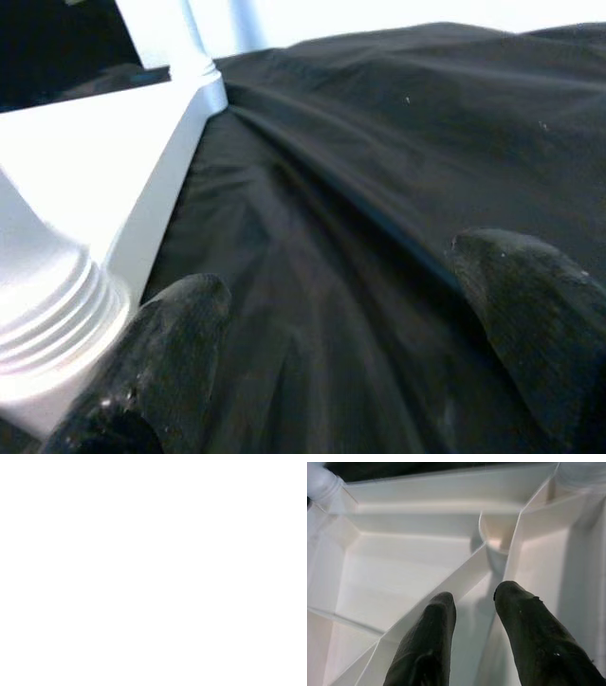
From the look of it, point (335, 519) is 21.7 cm from the camera.
Point (520, 603) has a depth from the camera of 7.5 cm.
Comparing point (551, 582) with point (317, 562), the nearer to the camera is point (551, 582).
In this image, the depth of point (341, 562) is roughly 22.1 cm.
From the look of it, point (568, 523) is 14.5 cm from the camera.
The distance of point (335, 519) from point (520, 603) is about 23.1 cm.
Point (336, 580) and point (317, 562) are 2.6 cm apart.
